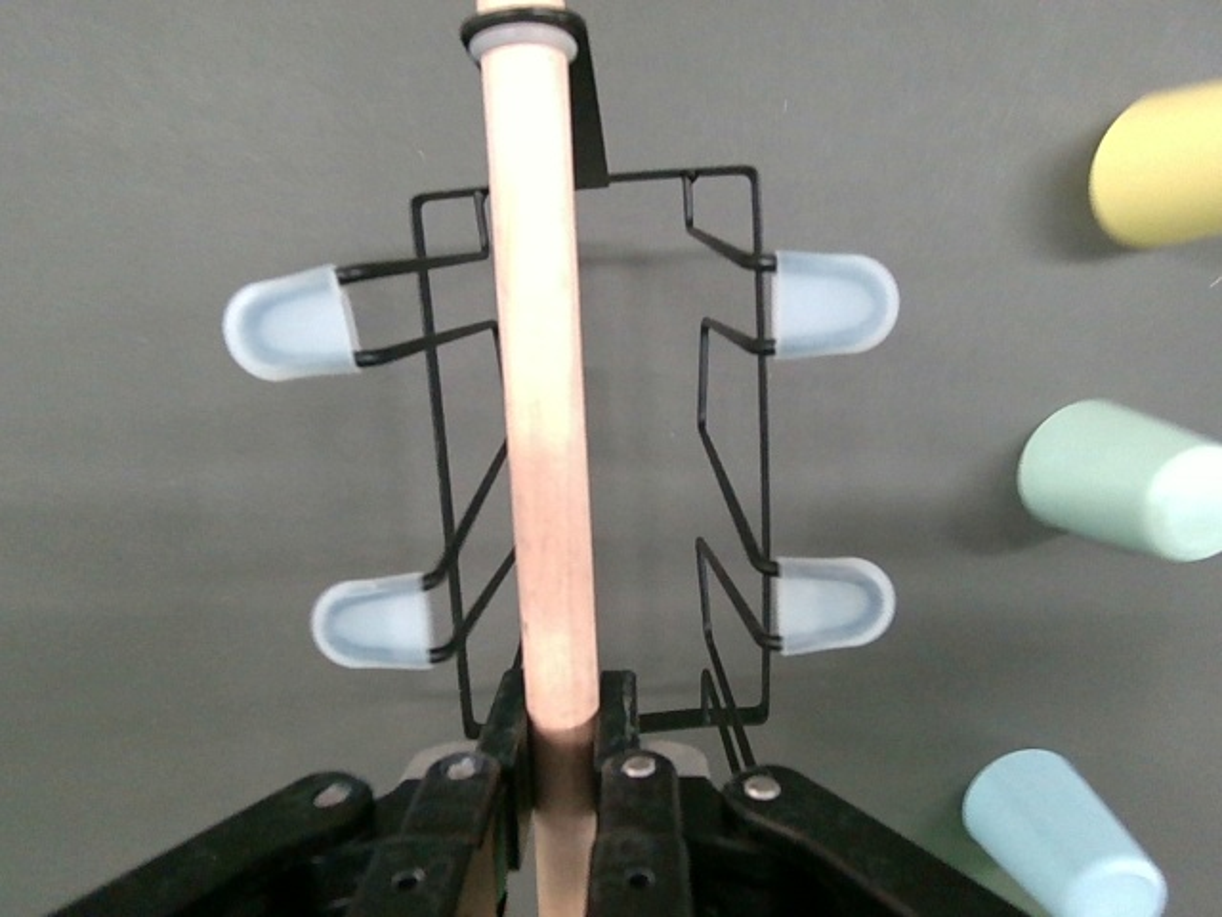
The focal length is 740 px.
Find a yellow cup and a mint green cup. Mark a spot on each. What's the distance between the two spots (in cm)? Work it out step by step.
Yellow cup: pixel (1156, 172), depth ≈ 35.2 cm
Mint green cup: pixel (1117, 476), depth ≈ 35.6 cm
Difference in the image plane ≈ 14.7 cm
Depth difference = 35.6 − 35.2 = 0.4 cm
Straight-line distance = √(difference in the image plane² + depth difference²) = √(14.7² + 0.4²) = 14.7 cm
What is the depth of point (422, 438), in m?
0.383
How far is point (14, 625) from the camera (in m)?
0.381
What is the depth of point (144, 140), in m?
0.340
